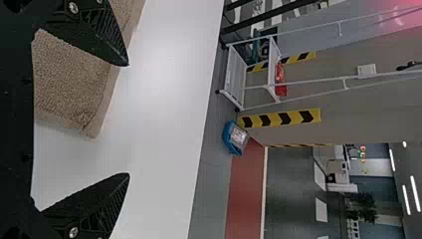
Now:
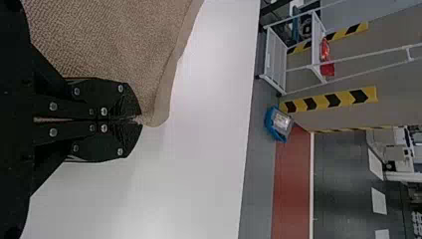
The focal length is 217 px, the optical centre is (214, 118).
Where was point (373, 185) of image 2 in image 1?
[317, 196]
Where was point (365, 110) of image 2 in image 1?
[311, 129]
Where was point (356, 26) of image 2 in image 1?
[306, 54]
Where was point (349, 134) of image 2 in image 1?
[298, 149]
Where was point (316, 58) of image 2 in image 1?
[272, 79]
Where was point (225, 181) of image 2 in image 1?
[174, 204]
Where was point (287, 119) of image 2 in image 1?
[243, 134]
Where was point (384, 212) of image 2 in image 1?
[325, 220]
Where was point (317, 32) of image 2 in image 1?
[274, 55]
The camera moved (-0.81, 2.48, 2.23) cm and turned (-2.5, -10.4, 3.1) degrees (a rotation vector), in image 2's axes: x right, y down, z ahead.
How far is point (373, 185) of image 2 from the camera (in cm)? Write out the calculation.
Same point in image 1: (317, 196)
Lens distortion: small
Corrected for the turn = (317, 196) rotated by (2.5, 10.4, -3.1) degrees = (373, 186)
Shift in y = 186 - 185 = 1 px, too small to triangulate
Depth by eye ≈ 531.3 cm
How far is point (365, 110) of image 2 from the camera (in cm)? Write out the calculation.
Same point in image 1: (311, 129)
Lens distortion: small
Corrected for the turn = (311, 129) rotated by (2.5, 10.4, -3.1) degrees = (363, 113)
Shift in y = 113 - 110 = 3 px, too small to triangulate
Depth by eye ≈ 183.5 cm
